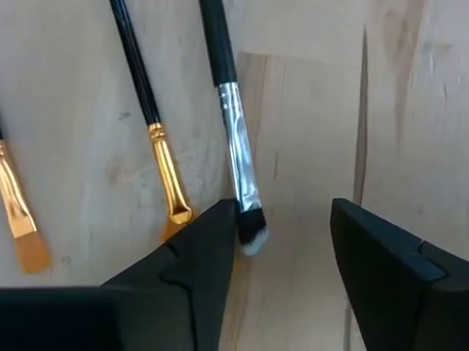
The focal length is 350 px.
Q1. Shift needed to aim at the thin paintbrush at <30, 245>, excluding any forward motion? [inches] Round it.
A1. 3 to the left, then 0 down

